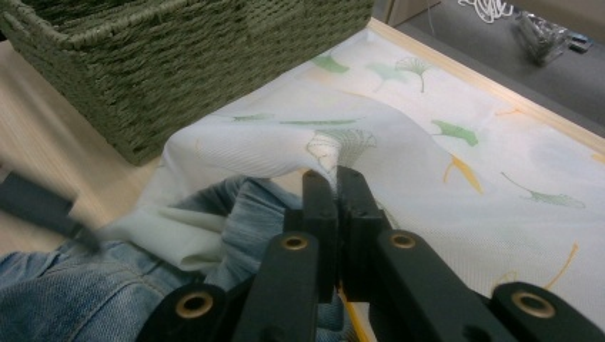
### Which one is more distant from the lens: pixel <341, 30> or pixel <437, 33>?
Pixel <437, 33> lies farther out.

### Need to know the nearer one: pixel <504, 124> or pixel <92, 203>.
pixel <92, 203>

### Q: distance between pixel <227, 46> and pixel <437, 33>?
They're about 189.1 centimeters apart.

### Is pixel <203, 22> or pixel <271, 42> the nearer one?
Pixel <203, 22> is nearer the lens.

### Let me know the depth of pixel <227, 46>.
It's 27.7 centimeters away.

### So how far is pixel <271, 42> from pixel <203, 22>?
roughly 8.9 centimeters

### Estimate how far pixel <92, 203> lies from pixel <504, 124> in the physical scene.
Estimated: 41.4 centimeters.

